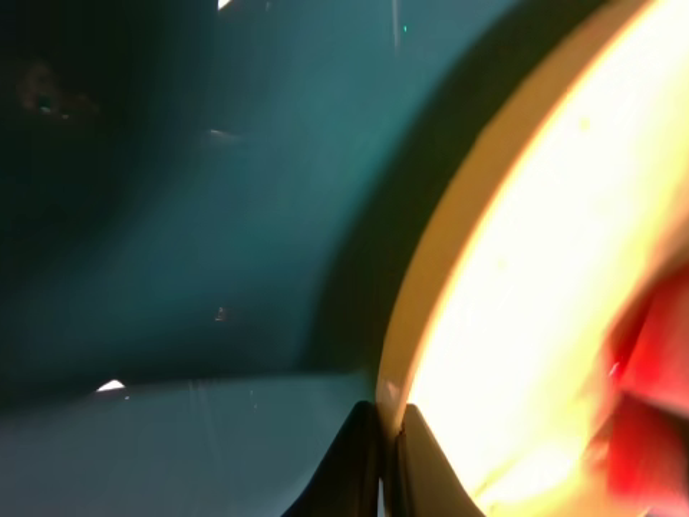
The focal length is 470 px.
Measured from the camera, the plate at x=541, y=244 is 11.4 cm away.
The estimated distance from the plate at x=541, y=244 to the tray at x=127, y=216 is 9.2 cm.
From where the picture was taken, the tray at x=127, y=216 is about 7.8 cm away.
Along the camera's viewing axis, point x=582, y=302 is 13.1 cm out.
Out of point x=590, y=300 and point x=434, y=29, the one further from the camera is point x=590, y=300.
